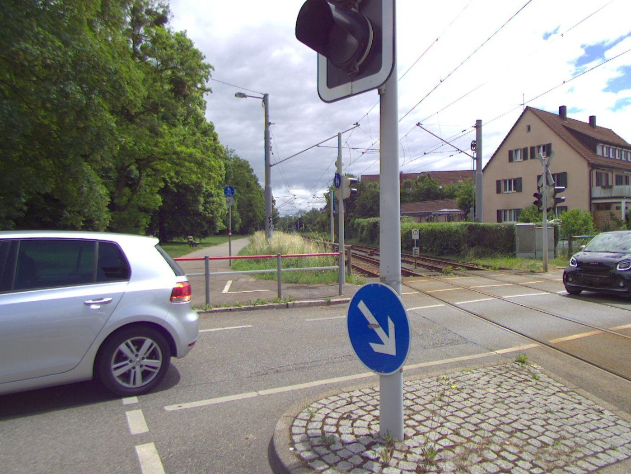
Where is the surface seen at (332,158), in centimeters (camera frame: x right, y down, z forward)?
(48, -211, 1246)

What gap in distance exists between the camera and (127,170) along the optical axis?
33.9m

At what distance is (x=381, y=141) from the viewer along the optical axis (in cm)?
291

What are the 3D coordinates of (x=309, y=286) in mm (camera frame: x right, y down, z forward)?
(-140, 1173, 10920)

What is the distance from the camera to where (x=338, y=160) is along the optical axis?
12.2 m

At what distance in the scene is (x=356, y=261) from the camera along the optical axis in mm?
22771

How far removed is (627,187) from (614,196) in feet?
4.76

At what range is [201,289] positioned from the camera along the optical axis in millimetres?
4440

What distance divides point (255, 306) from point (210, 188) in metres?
31.5

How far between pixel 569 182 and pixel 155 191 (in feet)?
114

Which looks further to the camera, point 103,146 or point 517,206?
point 517,206

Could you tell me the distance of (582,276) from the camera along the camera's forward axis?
10795 mm

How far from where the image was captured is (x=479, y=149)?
24.3 m

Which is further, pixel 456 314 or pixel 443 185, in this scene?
pixel 443 185

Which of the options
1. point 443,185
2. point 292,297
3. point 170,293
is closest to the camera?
point 170,293

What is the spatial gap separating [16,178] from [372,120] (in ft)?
39.9

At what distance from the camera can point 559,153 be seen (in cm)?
3934

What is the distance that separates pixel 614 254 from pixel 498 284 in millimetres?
2706

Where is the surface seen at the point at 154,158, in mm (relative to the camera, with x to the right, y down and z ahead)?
(-10726, -5005, 29599)

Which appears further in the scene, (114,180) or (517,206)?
(517,206)

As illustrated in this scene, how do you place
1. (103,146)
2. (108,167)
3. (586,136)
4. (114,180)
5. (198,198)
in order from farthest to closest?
(586,136) → (198,198) → (108,167) → (114,180) → (103,146)

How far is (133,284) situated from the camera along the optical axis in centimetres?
414

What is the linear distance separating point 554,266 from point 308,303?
1200cm
